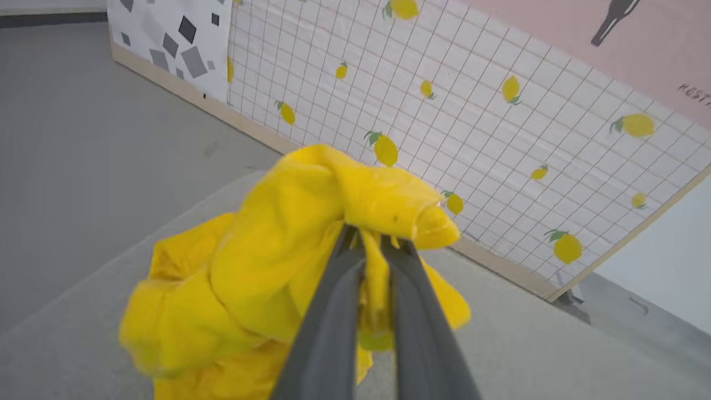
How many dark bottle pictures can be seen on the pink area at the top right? There is one bottle picture.
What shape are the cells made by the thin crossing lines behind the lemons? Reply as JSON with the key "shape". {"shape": "square"}
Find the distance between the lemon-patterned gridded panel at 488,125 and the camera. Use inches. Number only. 27.8
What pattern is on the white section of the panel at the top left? Scattered grey and black diamonds
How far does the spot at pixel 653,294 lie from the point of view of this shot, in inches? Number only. 36.8
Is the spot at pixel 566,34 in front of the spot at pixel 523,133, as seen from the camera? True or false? True
